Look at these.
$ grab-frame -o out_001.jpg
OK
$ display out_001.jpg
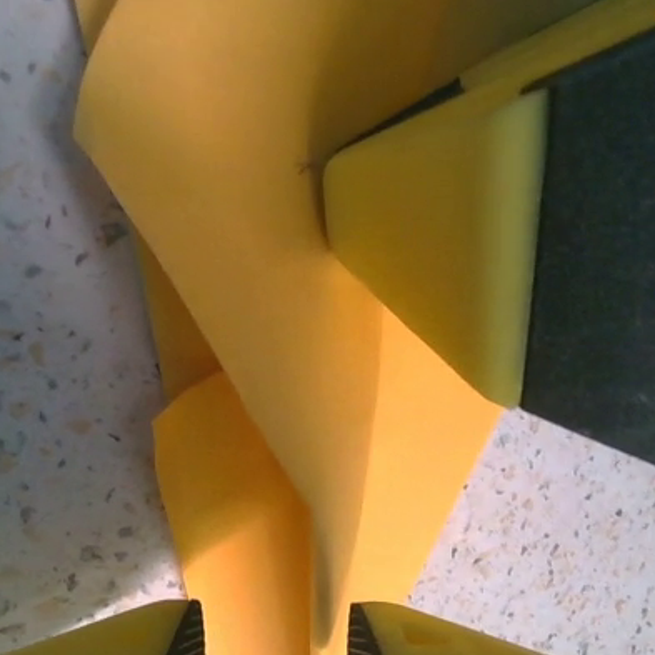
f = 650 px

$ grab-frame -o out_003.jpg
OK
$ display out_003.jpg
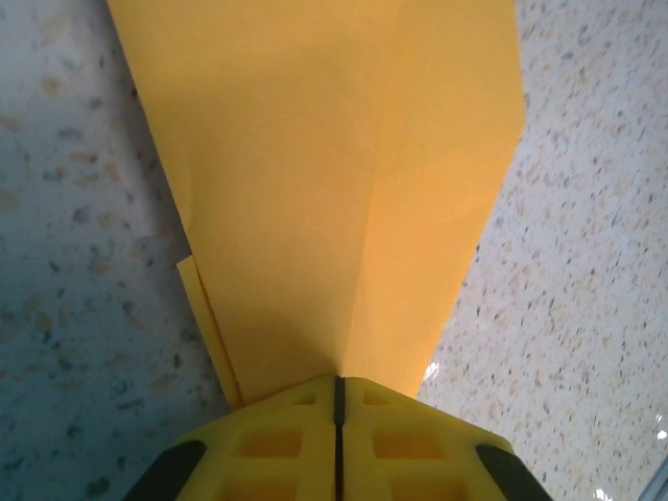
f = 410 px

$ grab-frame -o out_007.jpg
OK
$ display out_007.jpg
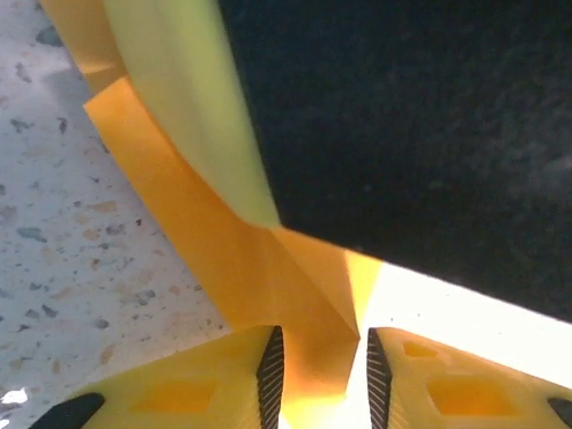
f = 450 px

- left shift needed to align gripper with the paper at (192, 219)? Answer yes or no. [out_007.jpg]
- yes
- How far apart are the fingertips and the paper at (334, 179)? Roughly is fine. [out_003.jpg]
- 5 cm
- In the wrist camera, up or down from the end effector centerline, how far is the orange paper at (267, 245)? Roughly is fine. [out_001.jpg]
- up by 5 cm
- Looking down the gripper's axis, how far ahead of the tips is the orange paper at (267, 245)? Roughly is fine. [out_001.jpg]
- 3 cm
